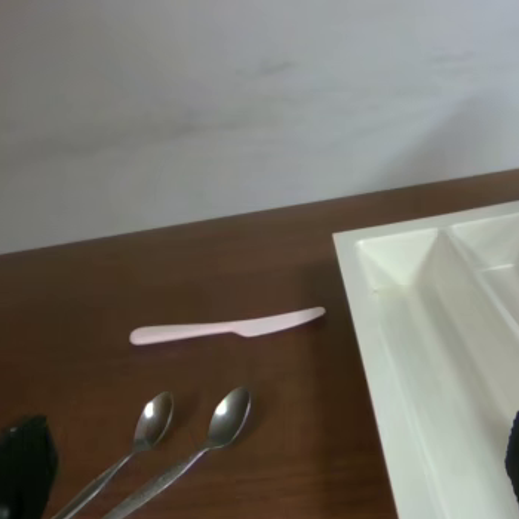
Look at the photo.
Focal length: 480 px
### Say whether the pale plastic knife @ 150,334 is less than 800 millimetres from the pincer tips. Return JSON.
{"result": true}

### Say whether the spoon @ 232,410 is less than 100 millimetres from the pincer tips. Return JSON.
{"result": false}

